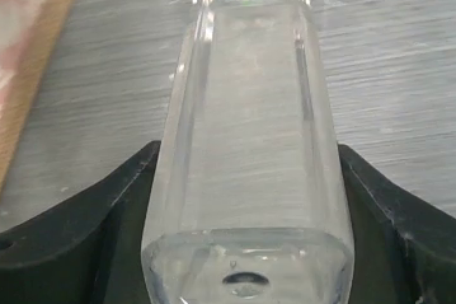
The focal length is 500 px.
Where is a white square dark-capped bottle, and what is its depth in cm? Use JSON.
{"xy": [247, 241], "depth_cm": 10.6}
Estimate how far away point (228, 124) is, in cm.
13.2
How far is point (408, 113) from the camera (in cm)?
28.5
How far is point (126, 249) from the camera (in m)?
0.10
